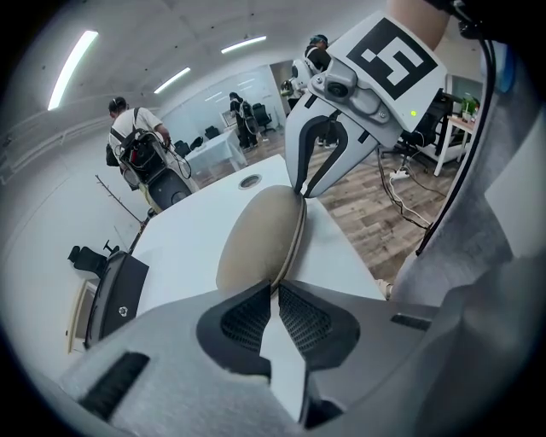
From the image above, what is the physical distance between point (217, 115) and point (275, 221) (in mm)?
4950

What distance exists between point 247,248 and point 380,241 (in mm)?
1027

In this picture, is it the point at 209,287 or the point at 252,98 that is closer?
the point at 209,287

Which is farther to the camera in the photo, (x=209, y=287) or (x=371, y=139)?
(x=209, y=287)

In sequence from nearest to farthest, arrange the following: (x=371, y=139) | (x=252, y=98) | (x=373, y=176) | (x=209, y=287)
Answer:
1. (x=371, y=139)
2. (x=209, y=287)
3. (x=373, y=176)
4. (x=252, y=98)

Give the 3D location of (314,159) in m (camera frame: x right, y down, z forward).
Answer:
(0.614, -0.862, 1.773)

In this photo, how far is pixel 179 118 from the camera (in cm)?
305.3

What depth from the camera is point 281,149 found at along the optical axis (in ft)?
8.044

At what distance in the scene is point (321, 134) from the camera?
135 mm

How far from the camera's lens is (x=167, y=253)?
24.5cm

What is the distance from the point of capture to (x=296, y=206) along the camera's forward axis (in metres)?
0.141

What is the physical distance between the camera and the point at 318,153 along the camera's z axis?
186.6 centimetres

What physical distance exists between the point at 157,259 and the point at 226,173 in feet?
8.070

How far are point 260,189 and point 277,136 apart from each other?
3.712m

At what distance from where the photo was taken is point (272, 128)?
3922 millimetres

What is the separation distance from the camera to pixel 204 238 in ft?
0.786

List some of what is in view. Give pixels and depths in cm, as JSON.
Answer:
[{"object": "case", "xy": [259, 239], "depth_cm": 12.0}]

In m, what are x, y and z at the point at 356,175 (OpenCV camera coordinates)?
(0.941, -0.473, 1.275)
